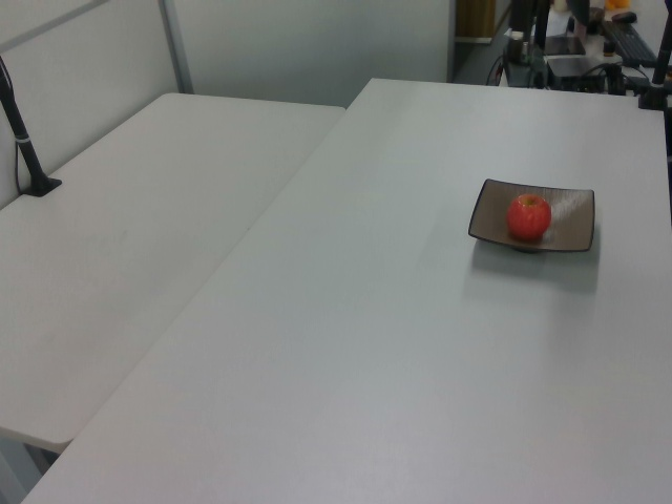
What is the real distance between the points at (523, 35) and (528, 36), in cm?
9.5
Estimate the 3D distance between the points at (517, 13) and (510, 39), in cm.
3.7
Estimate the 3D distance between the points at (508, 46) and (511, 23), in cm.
4.6
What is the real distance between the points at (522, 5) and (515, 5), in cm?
1.0
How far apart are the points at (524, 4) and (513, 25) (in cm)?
3.1
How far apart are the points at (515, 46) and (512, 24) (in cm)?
4.0
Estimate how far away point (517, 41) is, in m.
0.933
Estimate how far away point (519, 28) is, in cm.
91.9
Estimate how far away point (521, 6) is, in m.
0.894
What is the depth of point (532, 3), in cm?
93.1
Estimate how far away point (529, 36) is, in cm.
101.7
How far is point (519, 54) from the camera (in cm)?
94.7
